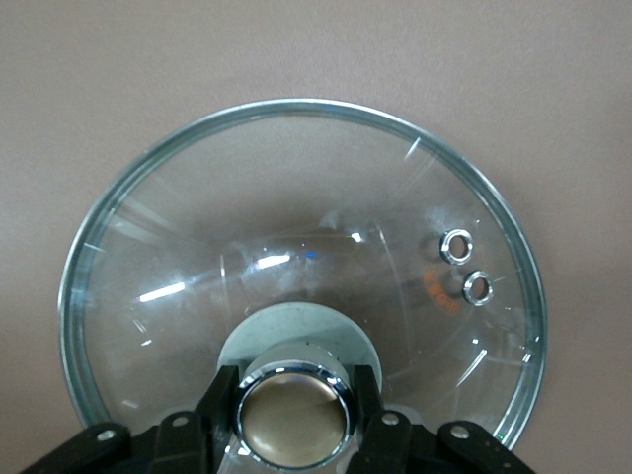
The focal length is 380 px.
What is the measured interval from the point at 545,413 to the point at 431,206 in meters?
0.127

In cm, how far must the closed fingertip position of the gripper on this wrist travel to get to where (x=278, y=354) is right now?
3.2

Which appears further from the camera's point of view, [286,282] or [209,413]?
[286,282]

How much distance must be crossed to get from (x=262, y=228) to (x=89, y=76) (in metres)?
0.107

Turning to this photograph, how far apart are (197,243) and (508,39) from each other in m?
0.173

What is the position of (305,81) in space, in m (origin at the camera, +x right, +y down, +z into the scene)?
(-0.006, -0.074, 0.176)

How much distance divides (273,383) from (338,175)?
9.8cm

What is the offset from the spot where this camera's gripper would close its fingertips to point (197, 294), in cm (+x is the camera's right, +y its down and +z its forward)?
(-5.1, -3.5, 2.9)

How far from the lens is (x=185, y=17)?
0.565ft

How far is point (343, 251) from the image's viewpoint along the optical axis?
0.187m

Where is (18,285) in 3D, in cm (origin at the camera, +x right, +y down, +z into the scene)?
(-15.4, 2.3, 19.4)

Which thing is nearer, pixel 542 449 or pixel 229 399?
pixel 229 399

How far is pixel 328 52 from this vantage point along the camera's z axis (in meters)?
0.173

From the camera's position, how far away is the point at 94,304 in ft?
0.642

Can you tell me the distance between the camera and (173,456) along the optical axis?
9.2cm

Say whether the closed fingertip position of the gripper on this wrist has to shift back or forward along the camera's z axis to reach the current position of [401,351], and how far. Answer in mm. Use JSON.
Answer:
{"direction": "forward", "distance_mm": 31}

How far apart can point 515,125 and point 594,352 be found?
0.122 metres

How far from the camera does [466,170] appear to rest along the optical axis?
18.0cm

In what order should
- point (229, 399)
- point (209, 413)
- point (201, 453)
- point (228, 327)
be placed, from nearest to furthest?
point (201, 453), point (209, 413), point (229, 399), point (228, 327)

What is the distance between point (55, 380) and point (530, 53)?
0.287 meters

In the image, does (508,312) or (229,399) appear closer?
(229,399)

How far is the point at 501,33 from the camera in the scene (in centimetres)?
17.1

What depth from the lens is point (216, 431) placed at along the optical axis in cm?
12.7

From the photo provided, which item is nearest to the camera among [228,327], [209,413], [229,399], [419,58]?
[209,413]

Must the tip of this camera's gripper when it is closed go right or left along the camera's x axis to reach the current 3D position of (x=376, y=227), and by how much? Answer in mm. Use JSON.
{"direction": "right", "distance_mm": 38}

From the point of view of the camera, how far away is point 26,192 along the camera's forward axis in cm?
18.6

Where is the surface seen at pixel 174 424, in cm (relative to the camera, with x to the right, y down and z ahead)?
(-4.3, 5.5, 11.4)
